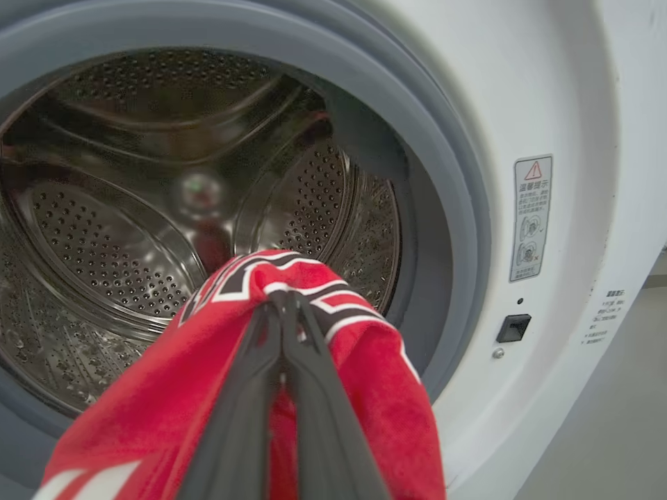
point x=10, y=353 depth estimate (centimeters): 19.4
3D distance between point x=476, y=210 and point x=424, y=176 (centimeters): 3.3
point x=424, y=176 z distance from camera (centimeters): 16.7
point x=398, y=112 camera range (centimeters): 13.7
